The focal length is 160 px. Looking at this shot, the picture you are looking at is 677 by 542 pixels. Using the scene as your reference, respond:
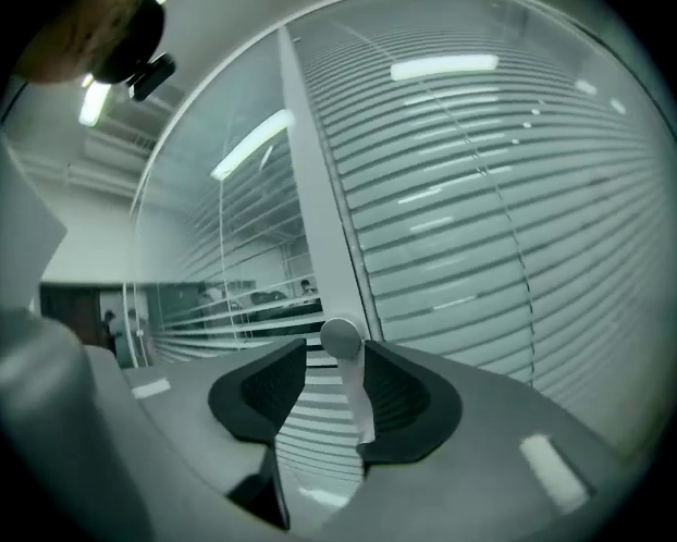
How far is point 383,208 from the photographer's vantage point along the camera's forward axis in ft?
0.49

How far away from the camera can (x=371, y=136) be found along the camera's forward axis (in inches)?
6.04

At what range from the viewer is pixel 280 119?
0.20m

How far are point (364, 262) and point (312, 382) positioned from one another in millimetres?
147

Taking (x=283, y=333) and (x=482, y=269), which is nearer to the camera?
(x=482, y=269)

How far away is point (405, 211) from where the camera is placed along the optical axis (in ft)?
0.47

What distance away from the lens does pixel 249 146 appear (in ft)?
0.74

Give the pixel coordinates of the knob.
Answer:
(339, 339)

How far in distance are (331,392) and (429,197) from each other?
226 millimetres

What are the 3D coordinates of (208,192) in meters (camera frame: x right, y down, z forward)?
(-0.268, -0.161, 0.265)

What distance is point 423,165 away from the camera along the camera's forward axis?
5.38 inches

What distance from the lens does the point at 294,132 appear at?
0.15 meters

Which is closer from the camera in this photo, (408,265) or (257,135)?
(408,265)

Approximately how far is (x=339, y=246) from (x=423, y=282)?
0.08 m

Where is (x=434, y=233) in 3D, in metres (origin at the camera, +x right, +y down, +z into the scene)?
(0.088, -0.034, 0.135)

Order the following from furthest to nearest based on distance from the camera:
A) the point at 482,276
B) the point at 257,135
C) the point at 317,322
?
the point at 257,135 > the point at 317,322 > the point at 482,276

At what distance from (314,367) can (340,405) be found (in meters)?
0.05

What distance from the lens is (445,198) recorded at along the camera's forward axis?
0.429ft
